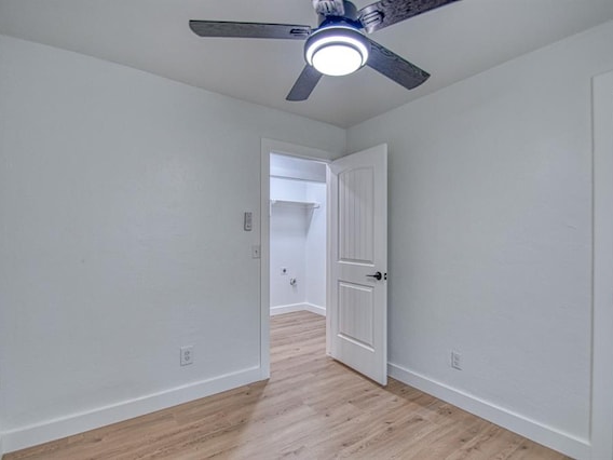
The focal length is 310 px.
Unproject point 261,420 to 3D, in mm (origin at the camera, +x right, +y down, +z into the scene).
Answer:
(-306, 1305, 2157)

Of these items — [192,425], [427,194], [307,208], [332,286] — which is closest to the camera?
[192,425]

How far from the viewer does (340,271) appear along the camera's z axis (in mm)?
3134

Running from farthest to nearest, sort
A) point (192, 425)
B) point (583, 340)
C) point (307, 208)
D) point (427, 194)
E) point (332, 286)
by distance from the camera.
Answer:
point (307, 208)
point (332, 286)
point (427, 194)
point (192, 425)
point (583, 340)

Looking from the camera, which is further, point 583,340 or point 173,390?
point 173,390

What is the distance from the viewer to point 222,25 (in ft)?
4.17

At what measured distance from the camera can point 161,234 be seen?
2.32 meters

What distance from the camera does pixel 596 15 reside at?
165 cm

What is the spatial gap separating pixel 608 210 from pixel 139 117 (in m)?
2.97

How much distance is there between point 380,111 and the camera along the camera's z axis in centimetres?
293

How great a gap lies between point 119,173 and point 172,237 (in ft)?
1.83

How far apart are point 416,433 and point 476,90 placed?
239cm

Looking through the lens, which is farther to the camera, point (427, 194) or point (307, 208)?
point (307, 208)

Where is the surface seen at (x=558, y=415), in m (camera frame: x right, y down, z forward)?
(1.50, 1.10, 1.86)

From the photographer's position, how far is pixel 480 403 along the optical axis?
2.20m

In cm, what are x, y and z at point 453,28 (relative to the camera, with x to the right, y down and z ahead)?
(82, -112, 175)

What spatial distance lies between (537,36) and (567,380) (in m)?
2.02

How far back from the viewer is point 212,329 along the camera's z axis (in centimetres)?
252

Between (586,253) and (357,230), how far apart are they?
5.28ft

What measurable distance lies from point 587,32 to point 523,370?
2039mm

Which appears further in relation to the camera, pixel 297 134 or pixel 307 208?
pixel 307 208

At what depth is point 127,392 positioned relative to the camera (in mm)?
2175

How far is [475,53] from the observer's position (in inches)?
78.4
